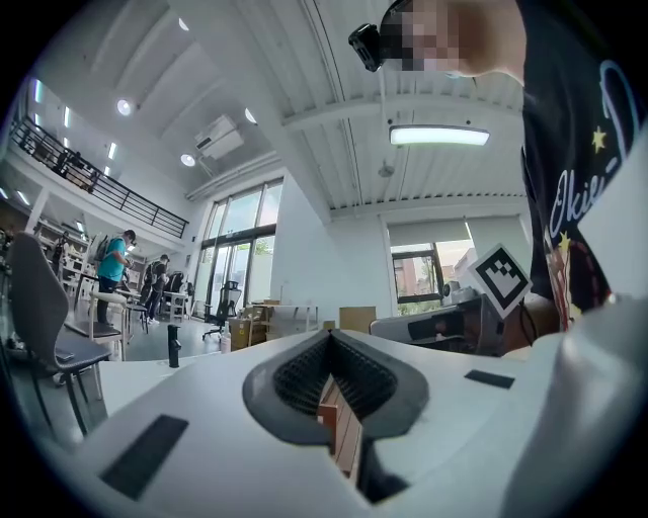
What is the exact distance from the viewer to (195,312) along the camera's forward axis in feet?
12.298

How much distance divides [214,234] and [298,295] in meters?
4.011

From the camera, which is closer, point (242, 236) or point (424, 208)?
point (424, 208)

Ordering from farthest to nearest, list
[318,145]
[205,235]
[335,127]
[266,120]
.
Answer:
[205,235]
[318,145]
[335,127]
[266,120]

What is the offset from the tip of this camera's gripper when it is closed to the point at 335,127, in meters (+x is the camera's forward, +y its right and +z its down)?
(1.323, 0.089, -1.508)

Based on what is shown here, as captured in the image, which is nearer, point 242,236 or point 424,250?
point 424,250

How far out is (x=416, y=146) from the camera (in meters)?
1.554

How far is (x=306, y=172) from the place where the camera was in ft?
5.968

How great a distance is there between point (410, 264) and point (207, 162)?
264.82 inches

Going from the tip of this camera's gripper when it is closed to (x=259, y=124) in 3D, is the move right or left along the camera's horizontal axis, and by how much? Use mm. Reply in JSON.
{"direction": "left", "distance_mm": 649}

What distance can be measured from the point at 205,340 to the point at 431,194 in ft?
16.230

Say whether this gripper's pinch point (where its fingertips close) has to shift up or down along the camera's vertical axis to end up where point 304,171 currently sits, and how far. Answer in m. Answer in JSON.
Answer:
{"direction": "up", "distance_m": 1.134}

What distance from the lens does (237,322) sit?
2152mm

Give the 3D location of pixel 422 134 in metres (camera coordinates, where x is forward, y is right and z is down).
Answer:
(1.107, 0.928, -1.192)

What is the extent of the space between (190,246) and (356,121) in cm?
585.4

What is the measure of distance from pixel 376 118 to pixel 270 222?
3.363m

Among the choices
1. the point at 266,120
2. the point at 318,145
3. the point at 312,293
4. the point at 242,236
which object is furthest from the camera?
the point at 242,236

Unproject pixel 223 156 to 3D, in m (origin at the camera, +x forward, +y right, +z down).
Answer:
(3.991, -3.454, -3.342)

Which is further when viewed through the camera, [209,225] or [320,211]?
[209,225]

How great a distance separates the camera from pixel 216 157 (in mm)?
3802

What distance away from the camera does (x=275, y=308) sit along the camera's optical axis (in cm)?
266.2

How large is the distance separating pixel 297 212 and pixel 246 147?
3043 mm

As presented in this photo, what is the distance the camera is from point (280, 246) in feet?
10.521

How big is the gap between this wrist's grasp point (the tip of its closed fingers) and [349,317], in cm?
254.7

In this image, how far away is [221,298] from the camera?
248.3 cm

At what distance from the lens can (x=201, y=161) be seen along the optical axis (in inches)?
148.23

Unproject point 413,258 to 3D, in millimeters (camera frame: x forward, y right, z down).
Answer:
(2704, 1652, 40)
